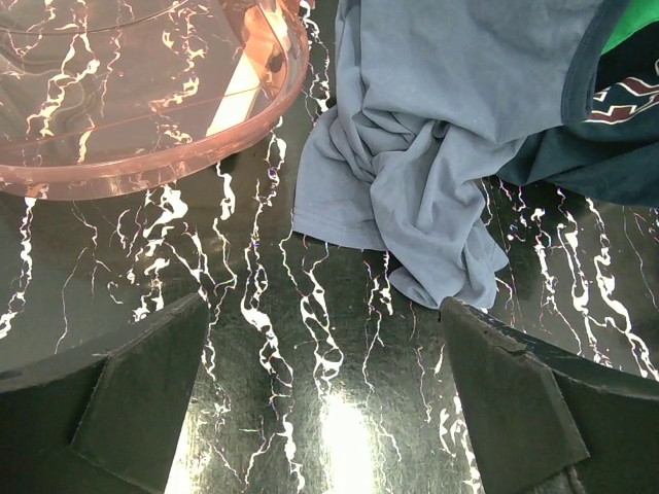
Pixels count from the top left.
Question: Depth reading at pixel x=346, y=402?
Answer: 35.1 centimetres

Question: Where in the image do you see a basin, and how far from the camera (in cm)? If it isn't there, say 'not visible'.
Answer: x=133, y=113, 41.8 centimetres

